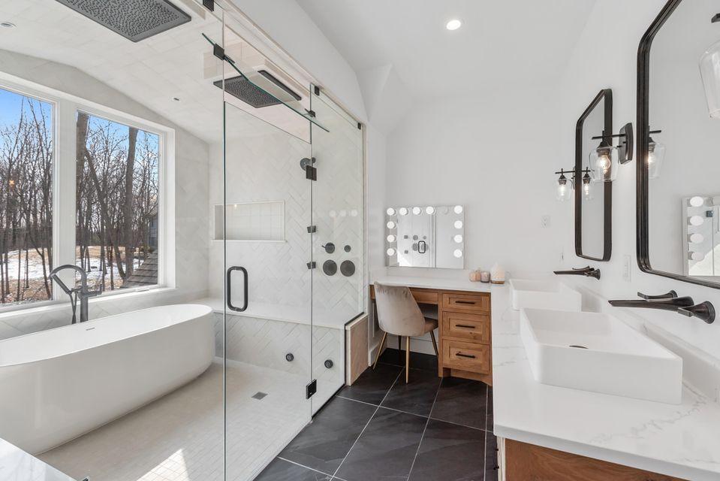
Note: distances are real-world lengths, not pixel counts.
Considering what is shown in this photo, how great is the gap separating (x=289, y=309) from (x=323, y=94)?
1.64m

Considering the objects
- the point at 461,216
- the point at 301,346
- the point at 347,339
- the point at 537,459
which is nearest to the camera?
the point at 537,459

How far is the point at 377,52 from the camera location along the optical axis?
2439mm

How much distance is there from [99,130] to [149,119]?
0.19 m

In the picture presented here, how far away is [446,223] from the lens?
320cm

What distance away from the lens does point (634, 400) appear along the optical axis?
0.86 metres

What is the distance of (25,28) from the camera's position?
84cm

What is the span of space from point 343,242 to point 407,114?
5.65 feet

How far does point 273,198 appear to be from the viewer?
1.91 m

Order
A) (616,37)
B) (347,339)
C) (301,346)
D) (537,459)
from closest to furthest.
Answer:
(537,459)
(616,37)
(301,346)
(347,339)

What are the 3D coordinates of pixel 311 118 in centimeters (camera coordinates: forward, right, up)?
(222, -36, 90)

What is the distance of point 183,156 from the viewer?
1.35 m

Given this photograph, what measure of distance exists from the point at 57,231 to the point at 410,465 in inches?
77.4

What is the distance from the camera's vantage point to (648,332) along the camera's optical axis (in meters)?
1.23

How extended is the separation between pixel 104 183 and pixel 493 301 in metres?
2.29

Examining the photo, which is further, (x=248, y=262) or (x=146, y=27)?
(x=248, y=262)

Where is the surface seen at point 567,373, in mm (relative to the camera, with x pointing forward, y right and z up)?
(934, 646, -412)

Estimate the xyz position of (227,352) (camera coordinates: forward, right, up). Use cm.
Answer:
(155, -69, -58)

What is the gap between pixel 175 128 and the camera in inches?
50.7

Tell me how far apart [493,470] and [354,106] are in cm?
277

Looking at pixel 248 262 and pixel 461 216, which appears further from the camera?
pixel 461 216

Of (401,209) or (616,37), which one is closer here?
(616,37)

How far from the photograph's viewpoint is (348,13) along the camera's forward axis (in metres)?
1.98
